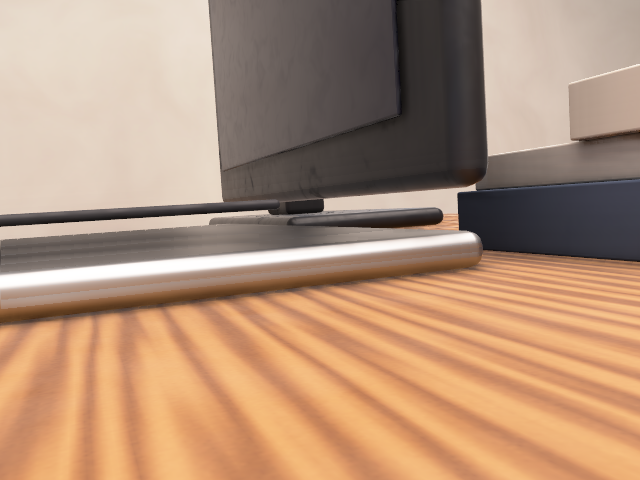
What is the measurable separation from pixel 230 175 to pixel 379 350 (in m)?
0.733

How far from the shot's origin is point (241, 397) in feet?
0.482

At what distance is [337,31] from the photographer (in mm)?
494

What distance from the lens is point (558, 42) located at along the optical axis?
2.473m

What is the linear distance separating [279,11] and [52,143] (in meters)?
1.354

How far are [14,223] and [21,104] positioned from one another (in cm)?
157.9

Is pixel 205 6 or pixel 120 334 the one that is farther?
pixel 205 6

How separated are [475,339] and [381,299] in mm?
91

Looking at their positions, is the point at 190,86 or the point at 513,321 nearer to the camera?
the point at 513,321

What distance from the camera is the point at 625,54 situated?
262.3cm

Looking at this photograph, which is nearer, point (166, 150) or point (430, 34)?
point (430, 34)

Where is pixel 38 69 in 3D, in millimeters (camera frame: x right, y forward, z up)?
(-825, 1724, 500)

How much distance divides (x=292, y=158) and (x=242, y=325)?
41.7cm

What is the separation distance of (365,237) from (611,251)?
0.156 metres

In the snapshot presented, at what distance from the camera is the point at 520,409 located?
12.7 centimetres

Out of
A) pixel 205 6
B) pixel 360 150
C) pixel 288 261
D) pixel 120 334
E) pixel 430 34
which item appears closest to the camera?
pixel 120 334

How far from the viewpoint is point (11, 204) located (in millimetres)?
1709

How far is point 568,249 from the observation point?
405mm

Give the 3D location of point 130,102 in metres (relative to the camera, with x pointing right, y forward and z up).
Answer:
(-0.588, 1.825, 0.427)

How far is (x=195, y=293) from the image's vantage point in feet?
1.003

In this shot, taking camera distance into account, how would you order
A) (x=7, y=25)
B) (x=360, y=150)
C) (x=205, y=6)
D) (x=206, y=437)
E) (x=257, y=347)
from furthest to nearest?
(x=205, y=6), (x=7, y=25), (x=360, y=150), (x=257, y=347), (x=206, y=437)

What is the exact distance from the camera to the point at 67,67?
1.754 meters

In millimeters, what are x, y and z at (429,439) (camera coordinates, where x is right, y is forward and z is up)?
(21, 114, -39)
